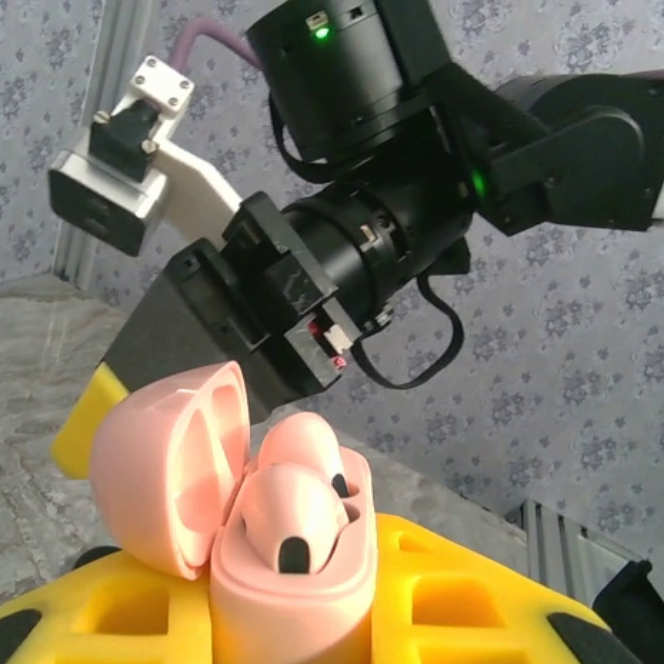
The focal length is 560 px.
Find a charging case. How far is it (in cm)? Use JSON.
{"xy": [290, 586], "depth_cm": 6.0}
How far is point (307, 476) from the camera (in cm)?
6.8
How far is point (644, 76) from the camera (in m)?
0.215
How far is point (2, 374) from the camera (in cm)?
56.6
